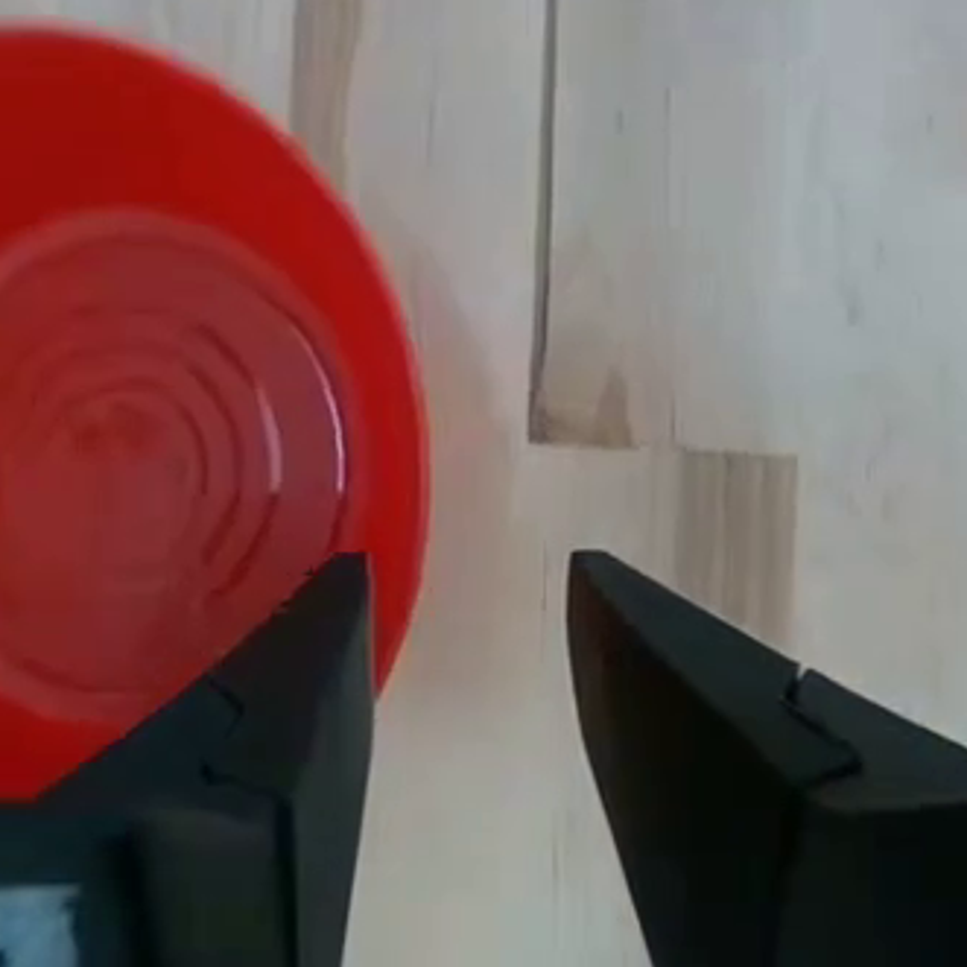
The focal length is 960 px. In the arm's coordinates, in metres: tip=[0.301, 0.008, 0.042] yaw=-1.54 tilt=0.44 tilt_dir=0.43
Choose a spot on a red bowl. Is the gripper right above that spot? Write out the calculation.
Red bowl: at (13, 407)
Spot straight below the gripper: (519, 567)
Offset right in the picture ≈ -0.084 m
Offset up in the picture ≈ 0.026 m
Picture right, in the arm's axes = (cos(yaw), sin(yaw)) = (cos(-1.54), sin(-1.54)) = (0.031, -1.000)
Picture up, in the arm's axes = (-sin(yaw), cos(yaw)) = (1.000, 0.031)
Move = offset right × picture right + offset up × picture up = -0.084 × (0.031, -1.000) + 0.026 × (1.000, 0.031) = (0.023, 0.085) m
Goal = tip + move = (0.301, 0.008) + (0.023, 0.085) = (0.324, 0.093) m
Distance to move = √(0.023² + 0.085²) = 0.088 m
Lined up (within 0.02 m)? 0.088 ≥ 0.02, so no
